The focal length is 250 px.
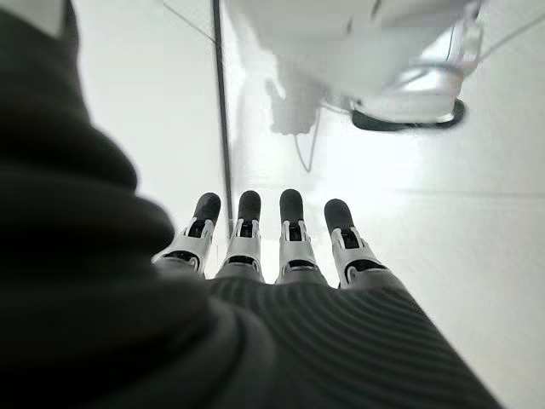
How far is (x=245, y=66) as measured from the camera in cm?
53.2

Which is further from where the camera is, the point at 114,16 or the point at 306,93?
the point at 306,93

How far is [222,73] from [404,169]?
0.414 m

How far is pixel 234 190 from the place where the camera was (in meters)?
0.598

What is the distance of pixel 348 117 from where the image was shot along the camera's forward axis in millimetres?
504

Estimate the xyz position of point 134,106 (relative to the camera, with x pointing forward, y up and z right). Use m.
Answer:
(0.309, 0.121, -0.141)

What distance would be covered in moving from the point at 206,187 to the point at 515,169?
21.98 inches

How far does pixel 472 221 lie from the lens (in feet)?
1.575

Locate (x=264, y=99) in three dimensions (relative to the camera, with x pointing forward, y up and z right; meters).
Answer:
(0.539, 0.226, 0.029)

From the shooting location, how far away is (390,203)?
518mm

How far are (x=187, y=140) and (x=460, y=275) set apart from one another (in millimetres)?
584

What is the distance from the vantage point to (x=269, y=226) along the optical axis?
0.593 metres

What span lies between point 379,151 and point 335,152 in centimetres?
8.4

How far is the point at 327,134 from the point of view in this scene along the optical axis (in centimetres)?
52.3

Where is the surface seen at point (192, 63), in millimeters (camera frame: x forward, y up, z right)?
(414, 232, -95)

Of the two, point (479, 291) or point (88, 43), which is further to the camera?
point (479, 291)

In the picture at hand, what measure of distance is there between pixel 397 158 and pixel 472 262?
0.250 meters

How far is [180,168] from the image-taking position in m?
0.406

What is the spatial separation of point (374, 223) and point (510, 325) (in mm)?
330

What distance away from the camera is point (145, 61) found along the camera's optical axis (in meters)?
0.320

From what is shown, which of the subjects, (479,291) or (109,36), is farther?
(479,291)
